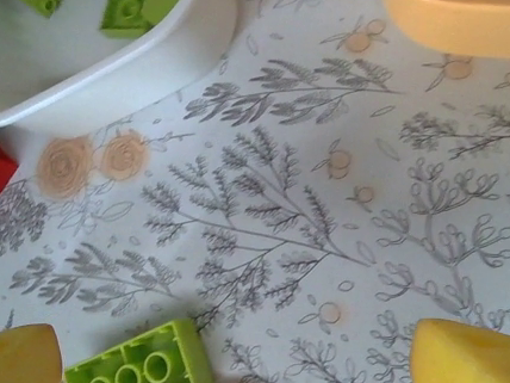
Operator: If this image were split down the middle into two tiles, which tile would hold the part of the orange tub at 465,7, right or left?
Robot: Right.
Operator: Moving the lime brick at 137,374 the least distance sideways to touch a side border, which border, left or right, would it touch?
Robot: Left.
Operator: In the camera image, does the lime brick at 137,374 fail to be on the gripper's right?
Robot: Yes.
